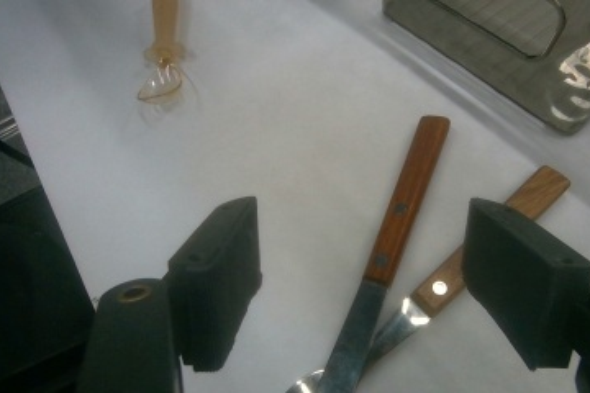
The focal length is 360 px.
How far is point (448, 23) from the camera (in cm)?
20.8
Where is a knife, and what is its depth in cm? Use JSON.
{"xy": [343, 369], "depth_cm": 14.3}
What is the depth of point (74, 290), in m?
0.200
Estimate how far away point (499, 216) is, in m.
0.086
